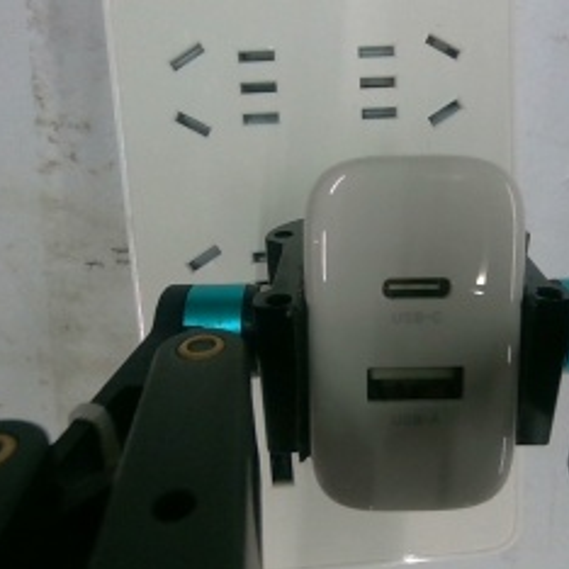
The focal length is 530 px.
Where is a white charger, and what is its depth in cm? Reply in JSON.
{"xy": [417, 220], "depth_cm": 6.1}
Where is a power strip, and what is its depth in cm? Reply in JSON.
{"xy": [273, 88], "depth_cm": 11.1}
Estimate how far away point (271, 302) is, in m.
0.069
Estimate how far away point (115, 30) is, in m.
0.108
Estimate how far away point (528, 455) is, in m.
0.158
